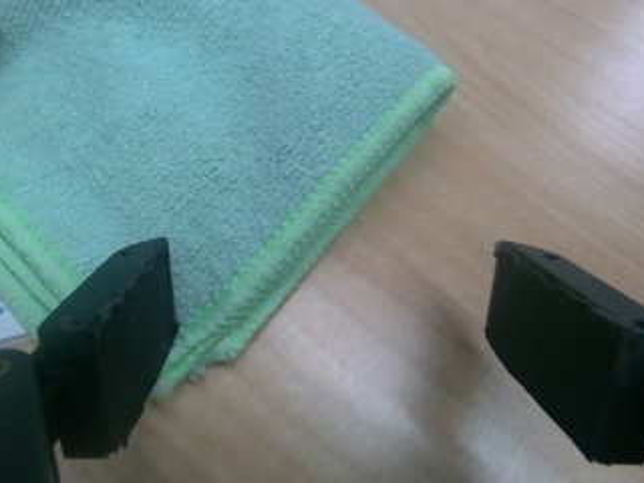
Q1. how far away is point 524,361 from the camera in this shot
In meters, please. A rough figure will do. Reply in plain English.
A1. The z-distance from the camera to point 524,361 is 0.08m.

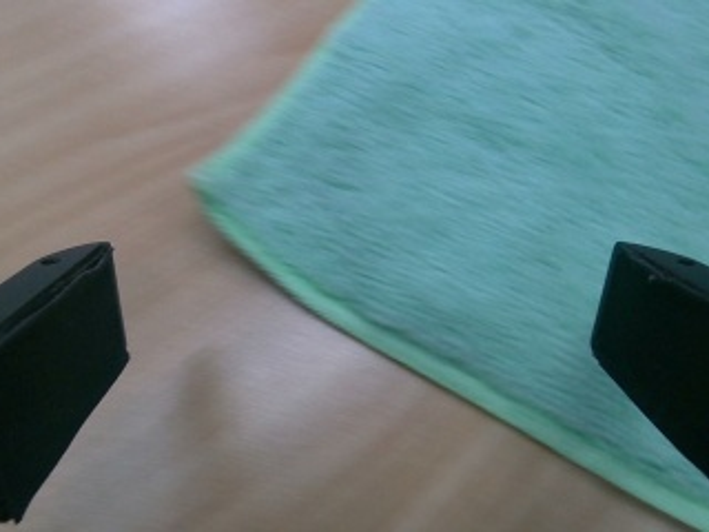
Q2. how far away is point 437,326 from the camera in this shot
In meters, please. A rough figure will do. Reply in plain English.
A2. The z-distance from the camera to point 437,326 is 0.12m.

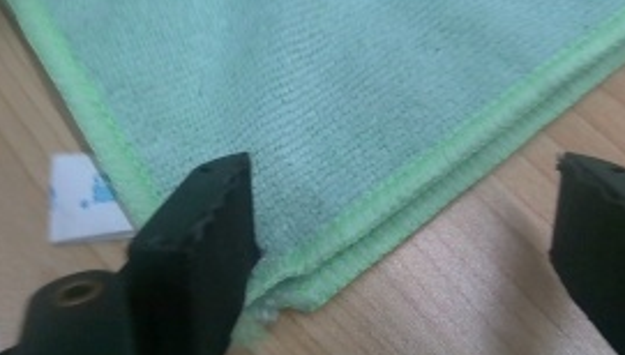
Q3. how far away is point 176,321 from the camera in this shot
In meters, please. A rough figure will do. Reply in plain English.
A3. The z-distance from the camera to point 176,321 is 0.07m.

